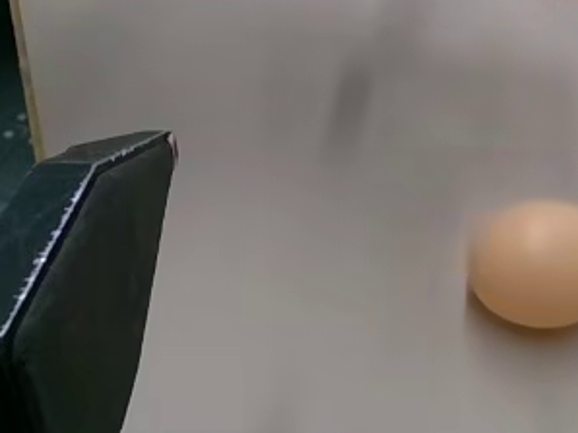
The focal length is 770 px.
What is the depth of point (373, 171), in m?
0.281
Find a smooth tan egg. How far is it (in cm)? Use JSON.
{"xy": [545, 259], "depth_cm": 22.5}
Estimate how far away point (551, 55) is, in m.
0.345
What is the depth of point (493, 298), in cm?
23.1
